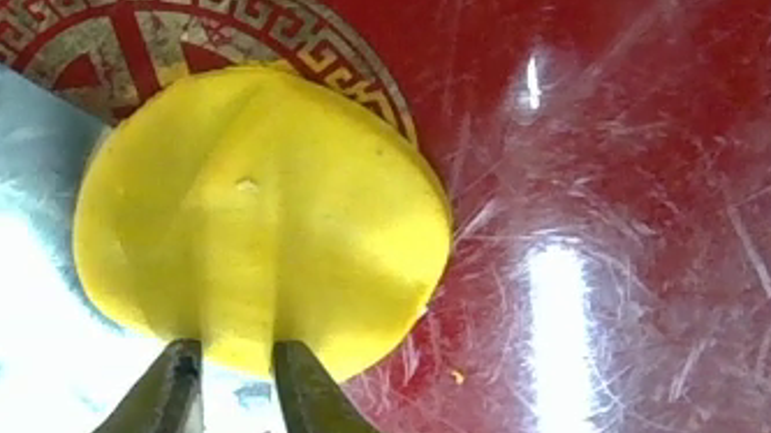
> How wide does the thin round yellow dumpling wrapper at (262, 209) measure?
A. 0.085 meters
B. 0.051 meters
B
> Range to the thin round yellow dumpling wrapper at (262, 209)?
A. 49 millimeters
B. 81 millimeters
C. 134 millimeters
C
